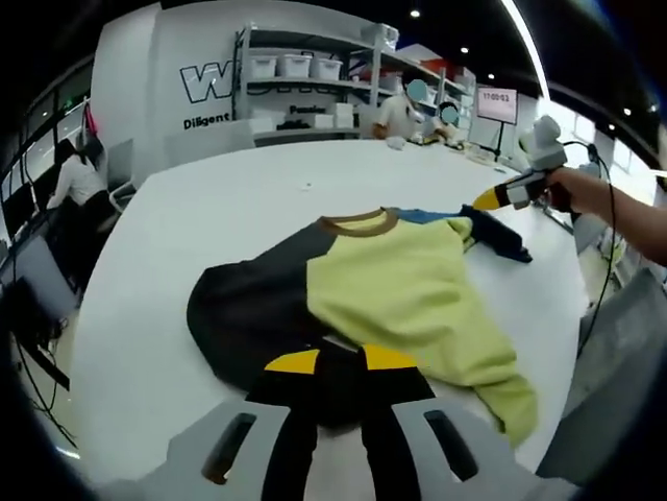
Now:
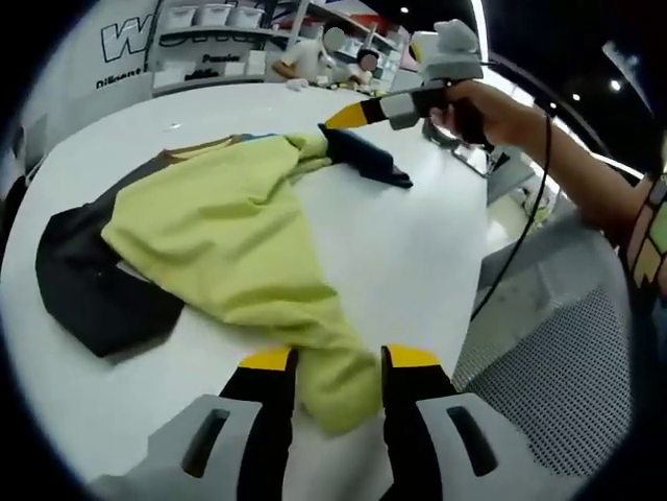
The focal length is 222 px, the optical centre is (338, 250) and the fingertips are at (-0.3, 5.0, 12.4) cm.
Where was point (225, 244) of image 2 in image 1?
[447, 326]
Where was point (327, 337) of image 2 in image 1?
[518, 384]
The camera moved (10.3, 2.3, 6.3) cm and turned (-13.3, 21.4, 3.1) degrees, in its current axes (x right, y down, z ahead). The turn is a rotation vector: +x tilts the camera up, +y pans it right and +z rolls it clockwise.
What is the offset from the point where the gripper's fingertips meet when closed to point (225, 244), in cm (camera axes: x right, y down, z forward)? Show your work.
In image 1: (447, 326)
Lens distortion: too large to triangulate
Estimated depth ≈ 13.3 cm
Right of the camera ≈ -7.5 cm
Down from the camera ≈ -0.4 cm
Offset = (right, down, depth) − fingertips = (-7.5, -0.4, 13.3) − (-0.3, 5.0, 12.4) = (-7.2, -5.4, 0.9) cm
Between the fingers? no
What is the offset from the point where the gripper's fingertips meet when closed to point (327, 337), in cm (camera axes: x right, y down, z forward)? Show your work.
In image 1: (518, 384)
Lens distortion: too large to triangulate
Estimated depth ≈ 11.9 cm
Right of the camera ≈ -0.6 cm
Down from the camera ≈ 4.9 cm
Offset = (right, down, depth) − fingertips = (-0.6, 4.9, 11.9) − (-0.3, 5.0, 12.4) = (-0.3, -0.1, -0.5) cm
Between the fingers? yes
